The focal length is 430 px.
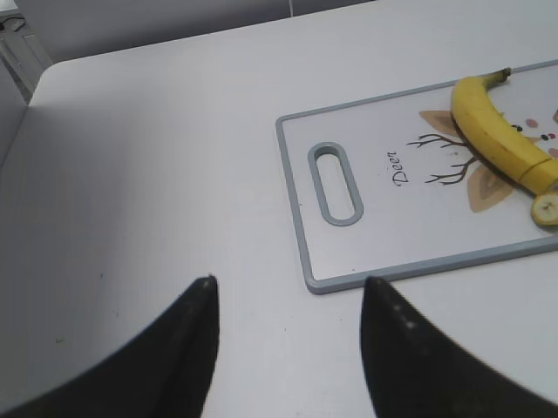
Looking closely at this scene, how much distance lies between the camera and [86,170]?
0.474m

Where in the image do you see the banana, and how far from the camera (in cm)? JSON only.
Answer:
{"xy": [496, 131], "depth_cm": 39.1}

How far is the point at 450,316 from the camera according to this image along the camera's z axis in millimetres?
331

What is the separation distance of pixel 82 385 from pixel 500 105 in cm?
47.8

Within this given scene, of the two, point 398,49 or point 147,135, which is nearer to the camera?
point 147,135

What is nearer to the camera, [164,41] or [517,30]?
[517,30]

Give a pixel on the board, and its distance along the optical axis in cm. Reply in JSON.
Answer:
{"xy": [384, 235], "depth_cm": 37.7}

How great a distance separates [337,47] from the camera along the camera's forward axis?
22.29 inches

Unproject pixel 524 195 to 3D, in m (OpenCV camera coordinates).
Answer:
(0.216, -0.001, 0.385)

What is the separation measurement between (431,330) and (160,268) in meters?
0.330

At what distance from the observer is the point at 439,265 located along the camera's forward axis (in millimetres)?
353

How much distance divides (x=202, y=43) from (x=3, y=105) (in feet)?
0.862

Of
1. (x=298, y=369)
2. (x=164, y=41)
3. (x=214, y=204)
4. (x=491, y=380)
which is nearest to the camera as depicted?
(x=491, y=380)

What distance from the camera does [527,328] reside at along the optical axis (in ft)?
1.049

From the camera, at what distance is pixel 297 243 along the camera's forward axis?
38.6 cm

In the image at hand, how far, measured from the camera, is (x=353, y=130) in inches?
18.21

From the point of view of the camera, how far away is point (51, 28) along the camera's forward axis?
0.618 meters

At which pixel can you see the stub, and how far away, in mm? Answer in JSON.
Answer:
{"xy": [546, 210], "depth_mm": 358}

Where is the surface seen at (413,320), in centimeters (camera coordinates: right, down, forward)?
(2.8, 2.7, 9.3)

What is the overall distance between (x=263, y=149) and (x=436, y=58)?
24.7cm
